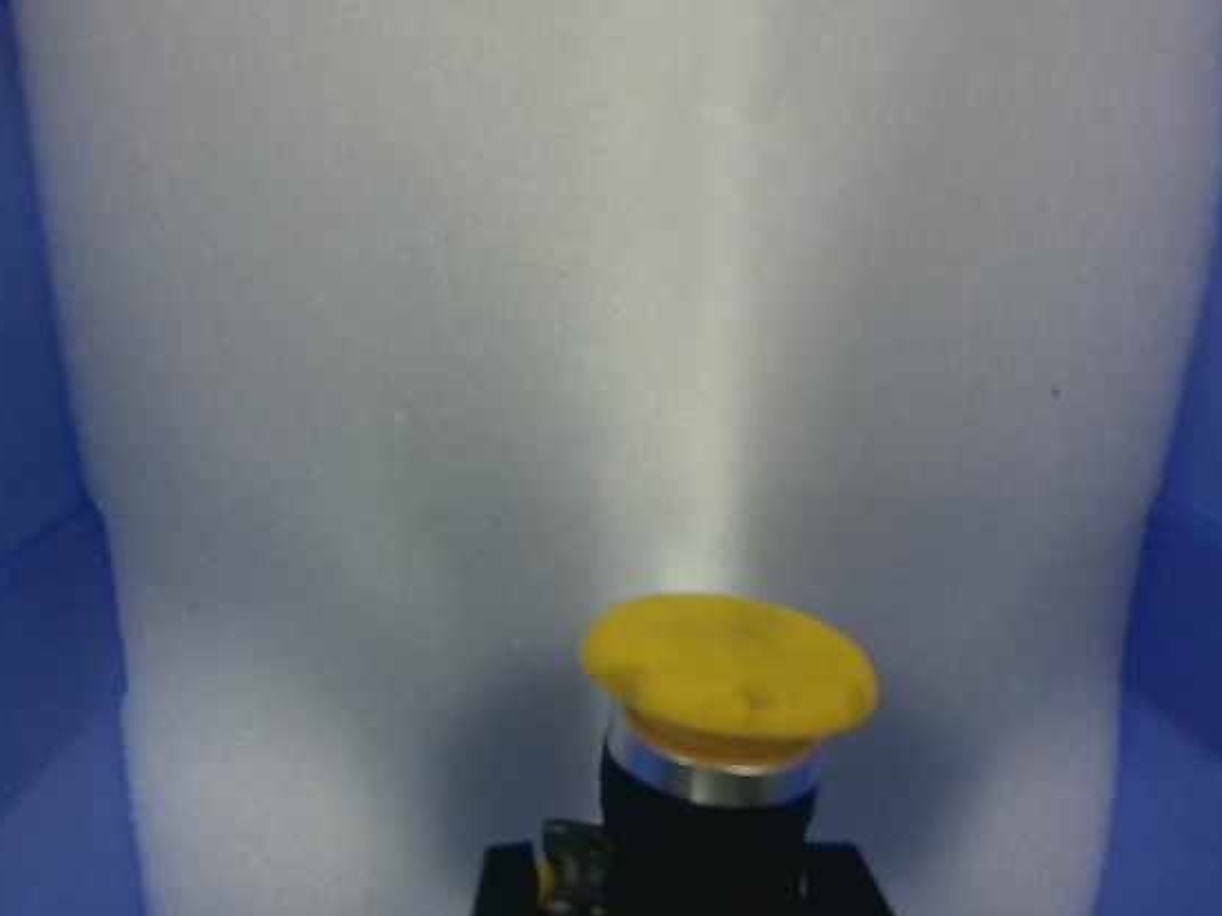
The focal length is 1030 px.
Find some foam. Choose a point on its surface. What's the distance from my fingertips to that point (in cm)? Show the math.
Where the fingertips would meet: at (670, 903), depth ≈ 16.0 cm
Foam: at (489, 322), depth ≈ 15.8 cm
Ahead = object depth − fingertip depth = 15.8 − 16.0 = -0.2 cm
Right of the fingertips ≈ -2.8 cm
Down from the fingertips ≈ -9.0 cm
Total distance = √(ahead² + right² + down²) = √((-0.2)² + (-2.8)² + (-9.0)²) = 9.4 cm
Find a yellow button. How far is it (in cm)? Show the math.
Position in the image: (719, 675)
Opposite edges: (587, 670), (875, 683)
Span in the image = √((875 − 587)² + (683 − 670)²) = 288 px
Actual span ≈ 4.0 cm
Depth = focal length × actual span ÷ span in the image = 1030 × 4.0 ÷ 288 = 14.3 cm
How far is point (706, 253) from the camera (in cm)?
15.5
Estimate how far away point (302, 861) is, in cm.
18.7
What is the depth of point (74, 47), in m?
0.145
